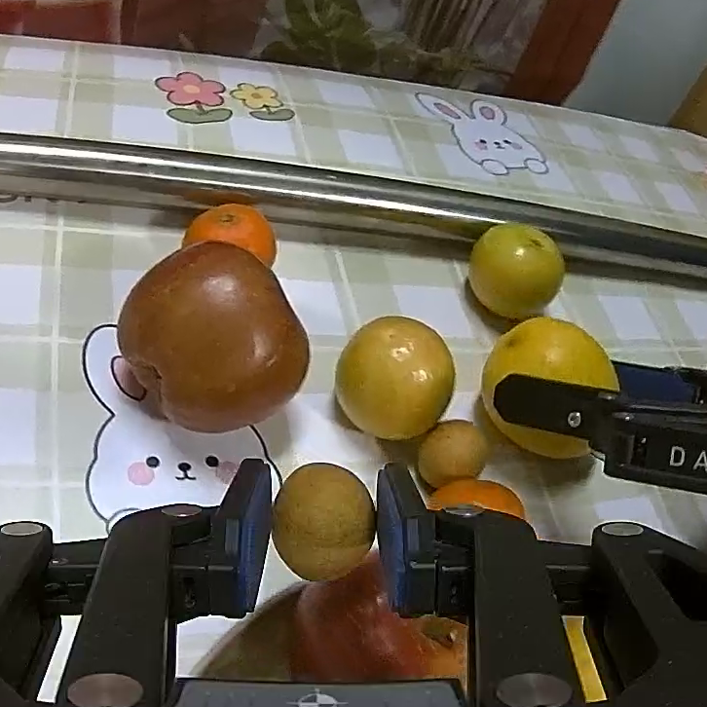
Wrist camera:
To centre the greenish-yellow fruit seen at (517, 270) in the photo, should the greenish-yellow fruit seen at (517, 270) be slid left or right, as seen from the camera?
Left
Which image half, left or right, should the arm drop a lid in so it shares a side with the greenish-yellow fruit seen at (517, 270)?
Right
